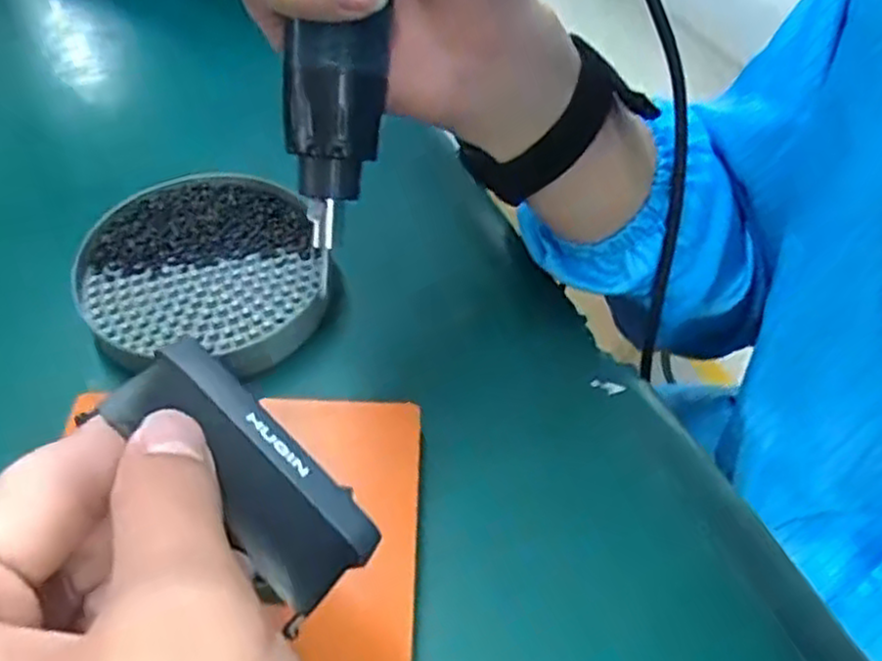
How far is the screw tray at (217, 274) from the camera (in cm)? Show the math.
Edge pixels: (71, 279), (331, 278)
True span ≈ 12.4 cm
Apparent span = √((331 - 71)² + (279 - 278)²) = 260 px
Focal length ≈ 730 px
Depth = focal length · true span / apparent span = 730 · 12.4 / 260 = 34.8 cm
